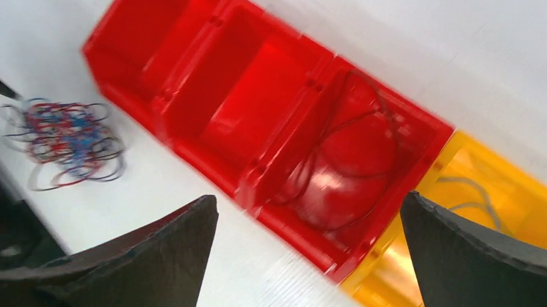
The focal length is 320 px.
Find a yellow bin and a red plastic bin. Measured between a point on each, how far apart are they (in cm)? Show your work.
Yellow bin: at (472, 182), depth: about 32.0 cm
Red plastic bin: at (360, 141), depth: about 34.6 cm
Gap across the image: about 11.8 cm
Depth gap = 34.6 - 32.0 = 2.6 cm
Total distance = sqrt(gap across the image^2 + depth gap^2) = sqrt(11.8^2 + 2.6^2) = 12.1 cm
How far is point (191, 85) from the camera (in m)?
0.318
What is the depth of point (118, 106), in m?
0.369
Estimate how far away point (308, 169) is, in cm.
35.4
